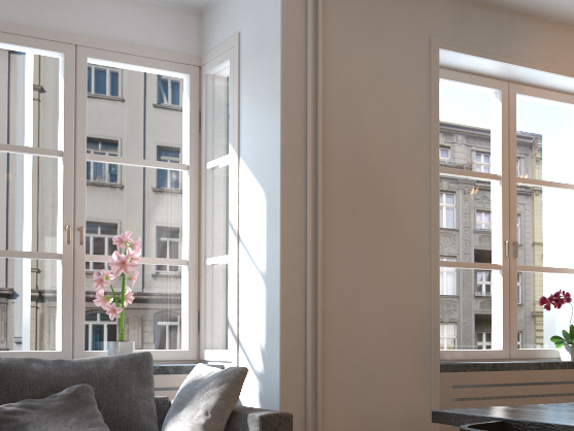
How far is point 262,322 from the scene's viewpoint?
14.6 feet

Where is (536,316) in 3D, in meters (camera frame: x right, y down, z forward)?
(16.41, 6.56, 58.64)

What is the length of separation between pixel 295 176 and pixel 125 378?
123 centimetres

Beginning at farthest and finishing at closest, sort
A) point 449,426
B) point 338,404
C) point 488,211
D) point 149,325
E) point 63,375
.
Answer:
point 488,211 > point 149,325 > point 449,426 > point 338,404 > point 63,375

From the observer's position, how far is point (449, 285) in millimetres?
58017

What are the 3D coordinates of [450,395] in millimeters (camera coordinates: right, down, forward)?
(863, 947, 4700)

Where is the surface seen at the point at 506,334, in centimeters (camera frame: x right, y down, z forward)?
(129, 70, 524)

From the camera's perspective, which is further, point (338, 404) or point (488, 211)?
point (488, 211)

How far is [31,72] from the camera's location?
27783mm

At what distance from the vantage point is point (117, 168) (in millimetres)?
54973

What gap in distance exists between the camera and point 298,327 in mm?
4326

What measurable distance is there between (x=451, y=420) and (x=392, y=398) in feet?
4.32

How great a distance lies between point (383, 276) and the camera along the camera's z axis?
459 cm

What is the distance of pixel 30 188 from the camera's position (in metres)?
27.5

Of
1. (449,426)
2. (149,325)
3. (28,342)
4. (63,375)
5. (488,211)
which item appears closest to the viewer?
(63,375)

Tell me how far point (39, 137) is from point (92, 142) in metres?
2.92

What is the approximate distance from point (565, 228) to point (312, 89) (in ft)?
62.6

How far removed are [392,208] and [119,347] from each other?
1.56 metres

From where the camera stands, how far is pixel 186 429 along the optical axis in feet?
12.1

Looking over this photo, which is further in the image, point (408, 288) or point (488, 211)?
point (488, 211)

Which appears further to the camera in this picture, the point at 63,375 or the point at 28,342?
the point at 28,342

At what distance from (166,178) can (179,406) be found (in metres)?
51.8

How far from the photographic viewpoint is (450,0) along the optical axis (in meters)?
5.00
